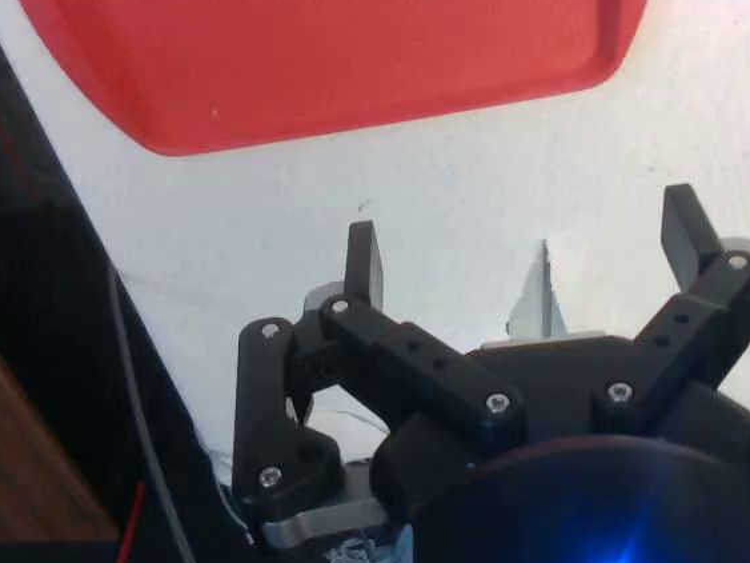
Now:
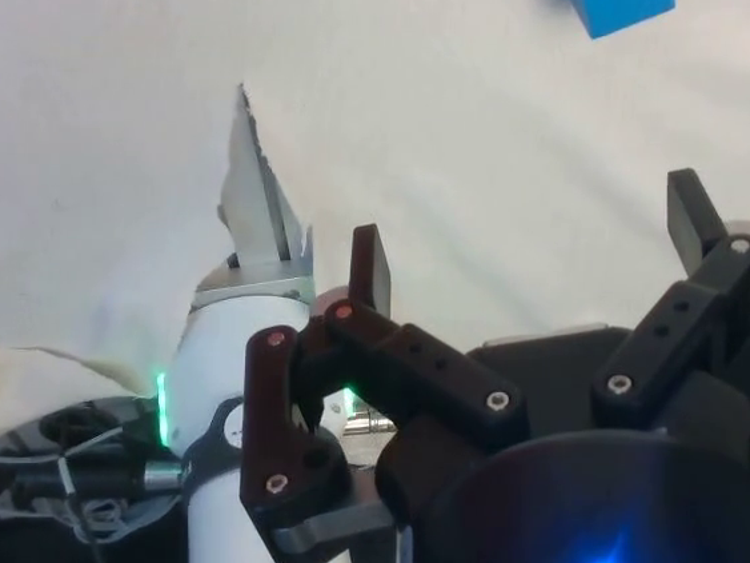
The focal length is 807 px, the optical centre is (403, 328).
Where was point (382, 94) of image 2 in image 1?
[649, 250]
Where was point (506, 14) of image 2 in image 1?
out of view
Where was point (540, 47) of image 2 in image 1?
out of view
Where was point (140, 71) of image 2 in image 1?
[476, 228]
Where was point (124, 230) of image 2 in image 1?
[434, 333]
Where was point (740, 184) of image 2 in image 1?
out of view
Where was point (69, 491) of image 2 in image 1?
hidden
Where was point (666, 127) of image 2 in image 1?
out of view
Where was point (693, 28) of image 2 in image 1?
out of view
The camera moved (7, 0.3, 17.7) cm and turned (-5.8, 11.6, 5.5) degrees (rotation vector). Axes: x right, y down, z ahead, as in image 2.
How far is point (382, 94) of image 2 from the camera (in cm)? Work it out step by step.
Same point in image 1: (649, 250)
Lens distortion: small
With the camera's turn undone = (649, 250) rotated by (5.8, -11.6, -5.5) degrees = (469, 156)
Disparity in x = 469 - 382 = 87 px
Pixels from centre = 469 - 403 = 66 px
Depth = (focal length * move right - pixels from centre * move ahead) / disparity = (807 * 7 - 66 * 17.7) / 87 = (5649 - 1168.2) / 87 = 4480.8 / 87 = 51.5 cm
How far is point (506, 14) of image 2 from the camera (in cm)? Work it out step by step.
Same point in image 1: out of view, so can't triangulate
Depth ~ 49.4 cm
